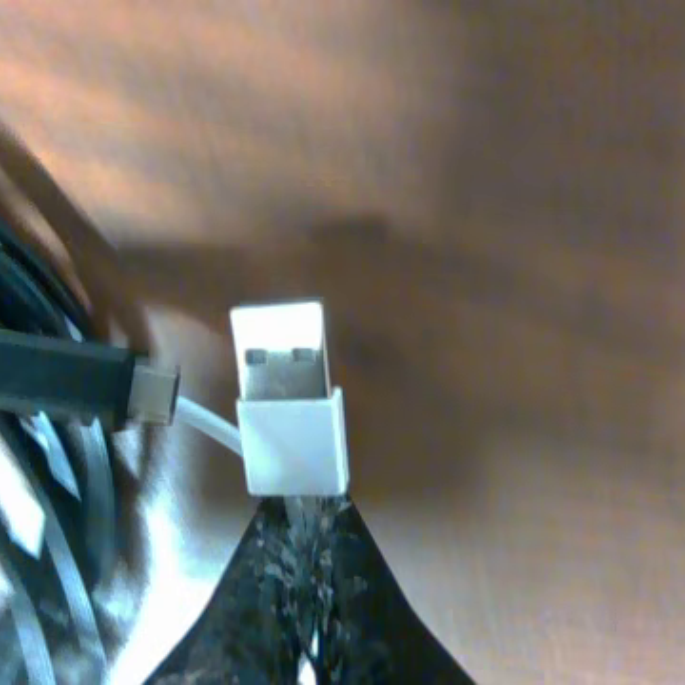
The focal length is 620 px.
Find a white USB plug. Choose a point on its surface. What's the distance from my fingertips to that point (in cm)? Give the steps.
Where the fingertips would meet: at (293, 566), depth ≈ 9.5 cm
White USB plug: at (290, 408), depth ≈ 8.4 cm
Forward = object depth - fingertip depth = 8.4 - 9.5 = -1.1 cm
Right of the fingertips ≈ 0.0 cm
Down from the fingertips ≈ -2.6 cm
Total distance = √(forward² + right² + down²) = √((-1.1)² + 0.0² + (-2.6)²) = 2.8 cm
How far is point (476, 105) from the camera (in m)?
0.106
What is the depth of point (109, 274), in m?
0.109
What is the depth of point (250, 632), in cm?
6.3
